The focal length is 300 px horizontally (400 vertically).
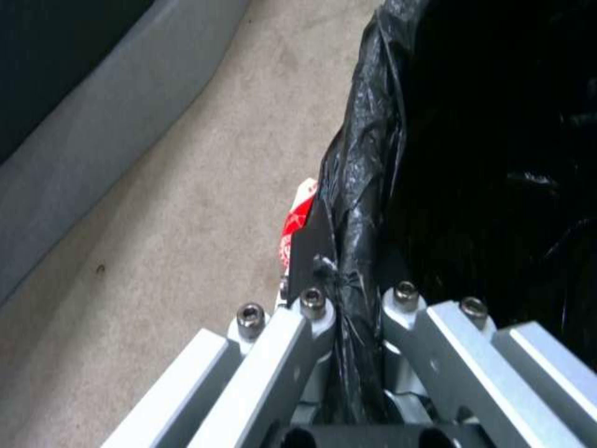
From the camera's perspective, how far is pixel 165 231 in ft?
1.97

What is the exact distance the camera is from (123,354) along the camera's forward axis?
0.49 m

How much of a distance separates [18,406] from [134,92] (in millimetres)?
463

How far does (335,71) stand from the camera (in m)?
0.75

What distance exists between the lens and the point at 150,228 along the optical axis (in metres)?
0.61

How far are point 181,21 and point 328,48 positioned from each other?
36.1 cm

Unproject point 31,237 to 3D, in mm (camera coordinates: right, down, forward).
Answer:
(-515, 14, 581)

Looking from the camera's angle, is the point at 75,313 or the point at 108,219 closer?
the point at 75,313

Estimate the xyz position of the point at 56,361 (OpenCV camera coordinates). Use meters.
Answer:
(-0.409, 0.169, 0.509)

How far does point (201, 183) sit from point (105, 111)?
0.21 m

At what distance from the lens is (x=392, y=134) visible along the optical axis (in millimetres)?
130

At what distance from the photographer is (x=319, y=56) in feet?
2.59

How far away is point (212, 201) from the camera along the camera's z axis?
614 mm

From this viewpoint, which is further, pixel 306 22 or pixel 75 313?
pixel 306 22

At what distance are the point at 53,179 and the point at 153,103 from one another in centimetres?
22.8

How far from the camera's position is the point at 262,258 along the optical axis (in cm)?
52.9

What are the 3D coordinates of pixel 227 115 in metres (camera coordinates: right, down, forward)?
(-0.173, -0.204, 0.739)

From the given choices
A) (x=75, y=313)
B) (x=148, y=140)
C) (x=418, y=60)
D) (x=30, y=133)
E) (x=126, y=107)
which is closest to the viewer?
(x=418, y=60)

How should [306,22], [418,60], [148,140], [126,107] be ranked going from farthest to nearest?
[306,22]
[148,140]
[126,107]
[418,60]

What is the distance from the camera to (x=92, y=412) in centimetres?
45.8

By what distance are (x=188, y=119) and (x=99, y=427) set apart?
0.53 meters

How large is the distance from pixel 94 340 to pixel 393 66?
58.1cm

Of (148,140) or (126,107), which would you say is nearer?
(126,107)
